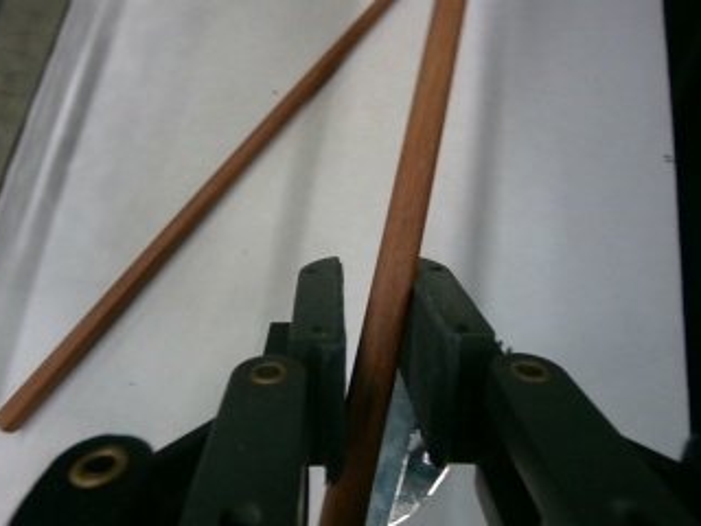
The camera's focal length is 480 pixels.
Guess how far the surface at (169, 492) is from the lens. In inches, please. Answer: 2.4 inches
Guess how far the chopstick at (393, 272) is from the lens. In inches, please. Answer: 3.6 inches
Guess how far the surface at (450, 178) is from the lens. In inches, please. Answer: 6.7 inches
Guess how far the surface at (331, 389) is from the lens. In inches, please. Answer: 3.0 inches
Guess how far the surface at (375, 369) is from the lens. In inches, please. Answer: 3.4 inches
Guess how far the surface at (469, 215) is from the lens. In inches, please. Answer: 6.5 inches
